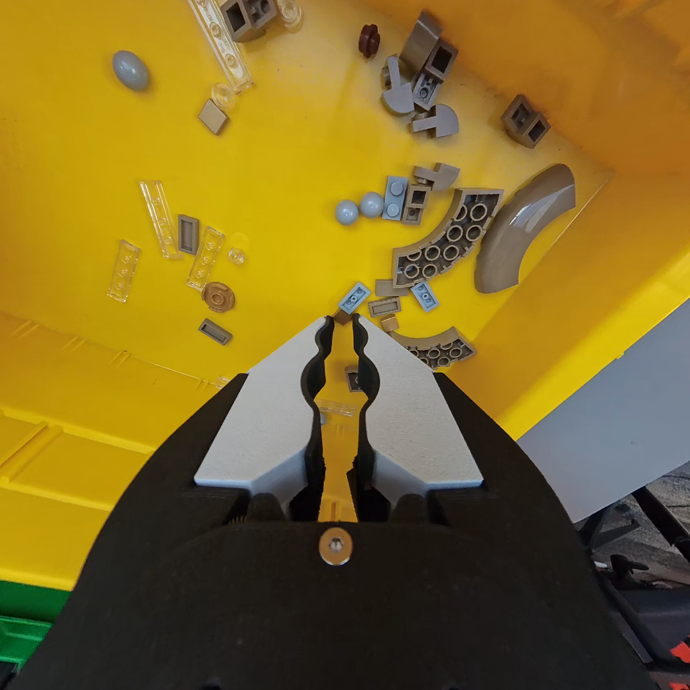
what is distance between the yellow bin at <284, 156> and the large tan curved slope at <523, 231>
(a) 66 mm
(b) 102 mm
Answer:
b
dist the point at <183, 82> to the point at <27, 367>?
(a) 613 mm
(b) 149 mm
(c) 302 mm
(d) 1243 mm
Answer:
b
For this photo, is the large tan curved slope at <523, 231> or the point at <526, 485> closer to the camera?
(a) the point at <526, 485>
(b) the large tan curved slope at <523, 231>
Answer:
a
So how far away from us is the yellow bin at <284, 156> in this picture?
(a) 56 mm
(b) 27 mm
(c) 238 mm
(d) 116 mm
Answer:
d
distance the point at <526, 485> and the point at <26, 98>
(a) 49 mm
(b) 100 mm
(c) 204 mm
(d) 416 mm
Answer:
c
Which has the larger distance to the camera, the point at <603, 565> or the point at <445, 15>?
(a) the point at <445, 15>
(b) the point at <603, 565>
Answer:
b
